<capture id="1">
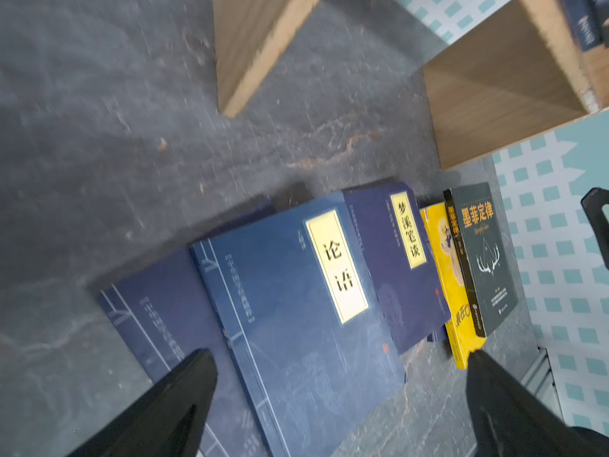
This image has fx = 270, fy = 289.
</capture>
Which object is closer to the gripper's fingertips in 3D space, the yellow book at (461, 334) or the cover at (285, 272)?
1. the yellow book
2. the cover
2
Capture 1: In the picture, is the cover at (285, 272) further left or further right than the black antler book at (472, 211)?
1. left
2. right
1
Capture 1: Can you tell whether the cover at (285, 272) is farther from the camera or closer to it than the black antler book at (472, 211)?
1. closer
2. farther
1
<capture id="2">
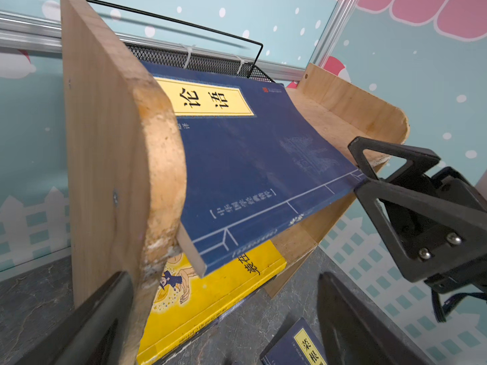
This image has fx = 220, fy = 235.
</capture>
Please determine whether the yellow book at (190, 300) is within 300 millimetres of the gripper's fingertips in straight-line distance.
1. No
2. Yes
2
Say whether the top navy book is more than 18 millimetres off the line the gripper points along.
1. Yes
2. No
1
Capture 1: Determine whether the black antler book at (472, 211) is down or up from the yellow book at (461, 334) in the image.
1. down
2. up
2
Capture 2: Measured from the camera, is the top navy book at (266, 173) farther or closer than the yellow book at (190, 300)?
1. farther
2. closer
2
